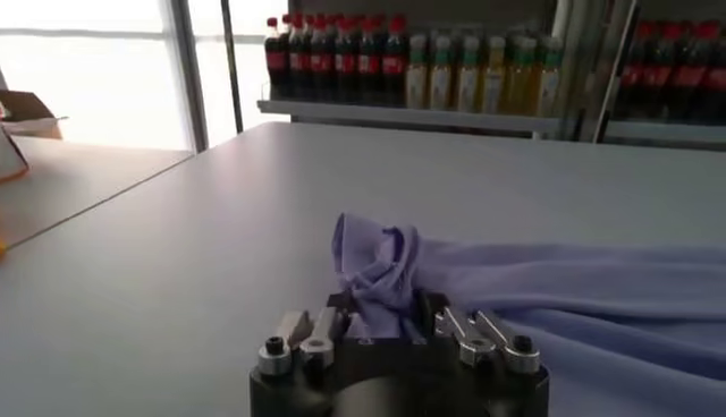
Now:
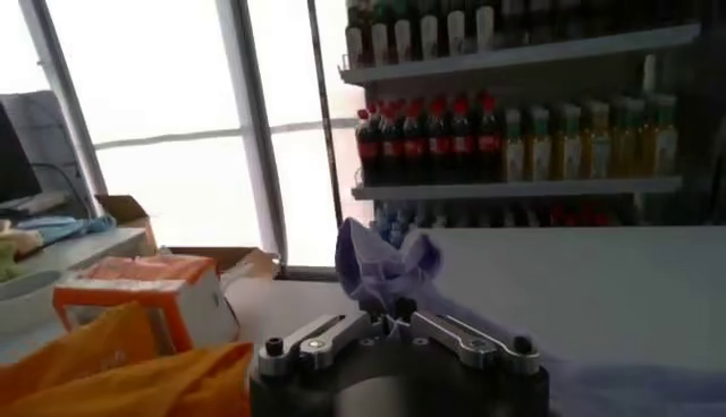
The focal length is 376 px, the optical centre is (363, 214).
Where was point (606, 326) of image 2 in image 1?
[365, 189]
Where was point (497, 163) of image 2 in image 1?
[399, 88]
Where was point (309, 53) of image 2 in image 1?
out of view
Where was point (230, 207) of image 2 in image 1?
[151, 120]
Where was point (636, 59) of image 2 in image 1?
[550, 4]
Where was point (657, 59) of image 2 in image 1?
[565, 5]
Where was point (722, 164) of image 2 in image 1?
[584, 107]
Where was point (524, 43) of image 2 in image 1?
out of view
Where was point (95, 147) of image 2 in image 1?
out of view
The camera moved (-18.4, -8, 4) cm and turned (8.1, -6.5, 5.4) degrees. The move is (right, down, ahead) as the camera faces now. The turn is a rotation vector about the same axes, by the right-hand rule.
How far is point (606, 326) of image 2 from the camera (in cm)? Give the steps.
Same point in image 1: (365, 189)
Lens distortion: small
Corrected for the turn = (365, 189) rotated by (-8.1, 6.5, -5.4) degrees = (408, 240)
Disparity in x = 408 − 606 = -198 px
Pixels from centre = 408 − 363 = 45 px
Depth = (focal length × move right − pixels from centre × move ahead) ÷ disparity = (376 × (-18.4) − 45 × 4) ÷ (-198) = (-6918.4 − 180) ÷ (-198) = -7098.4 ÷ (-198) = 35.9 cm
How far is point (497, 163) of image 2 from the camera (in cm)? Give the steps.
Same point in image 1: (399, 88)
Lens distortion: small
Corrected for the turn = (399, 88) rotated by (-8.1, 6.5, -5.4) degrees = (431, 139)
Disparity in x = 431 − 497 = -66 px
Pixels from centre = 431 − 363 = 68 px
Depth = (focal length × move right − pixels from centre × move ahead) ÷ disparity = (376 × (-18.4) − 68 × 4) ÷ (-66) = (-6918.4 − 272) ÷ (-66) = -7190.4 ÷ (-66) = 108.9 cm
